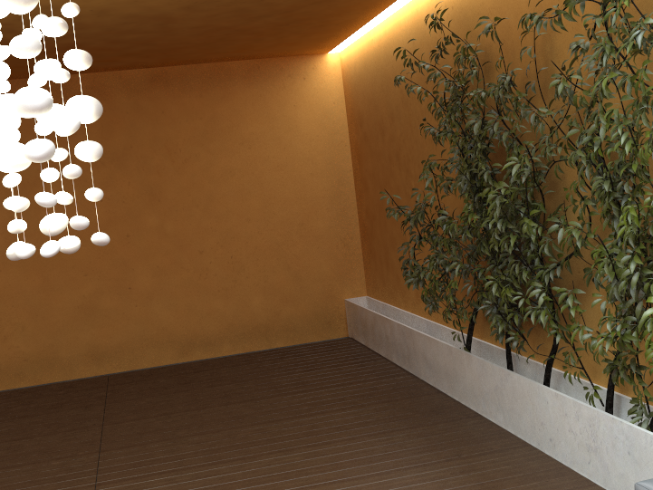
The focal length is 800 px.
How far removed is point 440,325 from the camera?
21.5 ft

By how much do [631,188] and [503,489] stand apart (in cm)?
163

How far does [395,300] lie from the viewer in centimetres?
769

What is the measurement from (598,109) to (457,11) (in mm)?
1750

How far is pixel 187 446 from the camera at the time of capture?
212 inches

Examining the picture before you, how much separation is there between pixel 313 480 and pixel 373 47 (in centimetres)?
421

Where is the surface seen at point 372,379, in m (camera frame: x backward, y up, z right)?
(-6.65, -1.10, 0.38)

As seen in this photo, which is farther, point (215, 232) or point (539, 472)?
point (215, 232)

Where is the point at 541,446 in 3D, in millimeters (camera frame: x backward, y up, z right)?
(-4643, -1133, 1209)

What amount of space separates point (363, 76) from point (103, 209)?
2884mm

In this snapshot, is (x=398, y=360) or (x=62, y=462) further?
(x=398, y=360)

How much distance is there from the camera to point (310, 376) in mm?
6967

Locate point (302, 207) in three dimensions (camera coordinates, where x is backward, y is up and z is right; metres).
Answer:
(-8.40, 0.39, -0.25)

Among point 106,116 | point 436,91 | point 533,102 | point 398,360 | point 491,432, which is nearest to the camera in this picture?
point 533,102

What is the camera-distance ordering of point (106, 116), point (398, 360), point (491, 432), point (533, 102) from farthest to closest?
point (106, 116), point (398, 360), point (491, 432), point (533, 102)

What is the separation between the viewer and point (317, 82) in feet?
27.5

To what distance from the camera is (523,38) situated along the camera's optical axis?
4.69 m

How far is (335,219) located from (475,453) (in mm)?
4130

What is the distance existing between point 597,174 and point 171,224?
509 centimetres

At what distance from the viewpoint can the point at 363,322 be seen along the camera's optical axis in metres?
7.95

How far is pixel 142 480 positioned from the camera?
15.8 ft

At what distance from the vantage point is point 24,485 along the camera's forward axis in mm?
4938

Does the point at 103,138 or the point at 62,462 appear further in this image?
the point at 103,138
